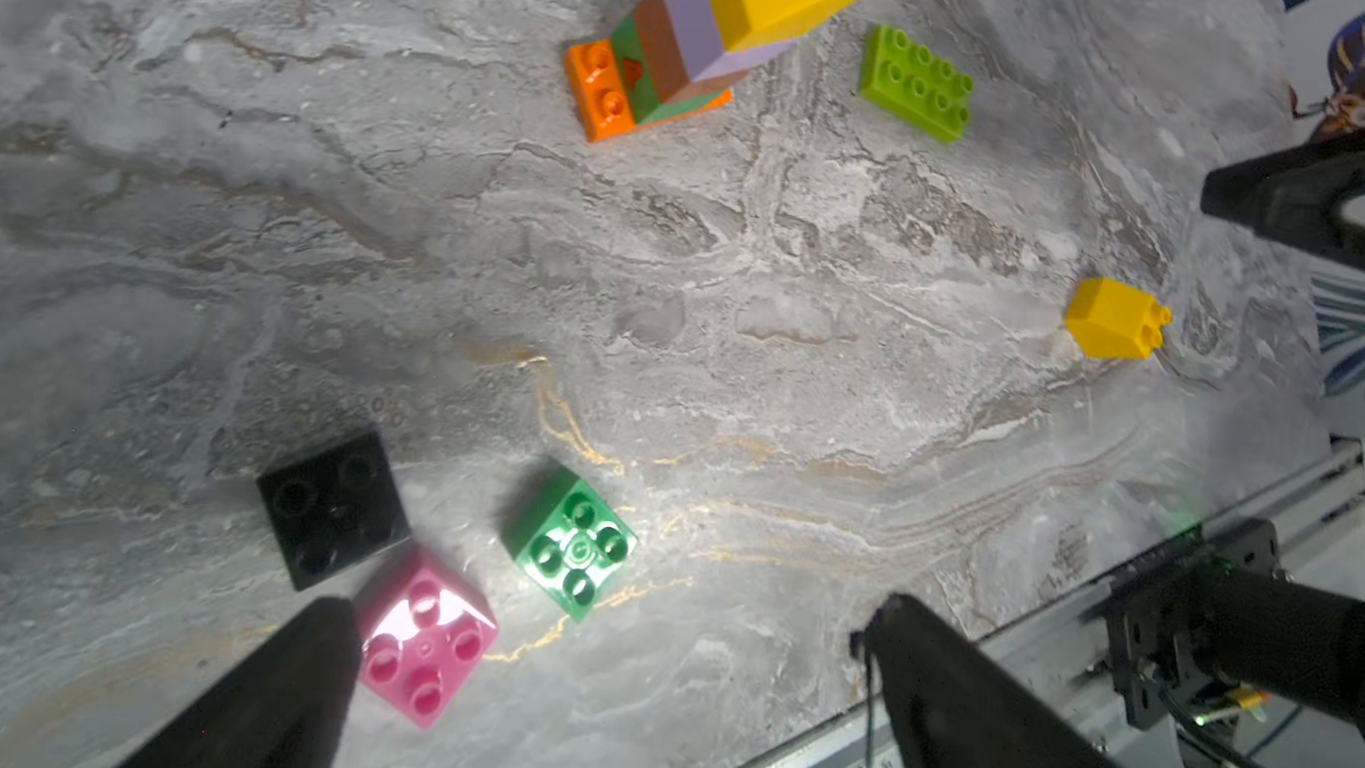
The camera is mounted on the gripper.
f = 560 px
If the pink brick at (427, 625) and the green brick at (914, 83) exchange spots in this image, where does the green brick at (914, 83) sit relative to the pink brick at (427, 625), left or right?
left

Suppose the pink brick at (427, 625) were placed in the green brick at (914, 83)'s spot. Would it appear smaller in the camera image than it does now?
yes

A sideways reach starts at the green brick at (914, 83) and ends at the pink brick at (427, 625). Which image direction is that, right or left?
left

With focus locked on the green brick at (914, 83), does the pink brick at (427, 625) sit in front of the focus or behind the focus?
in front of the focus

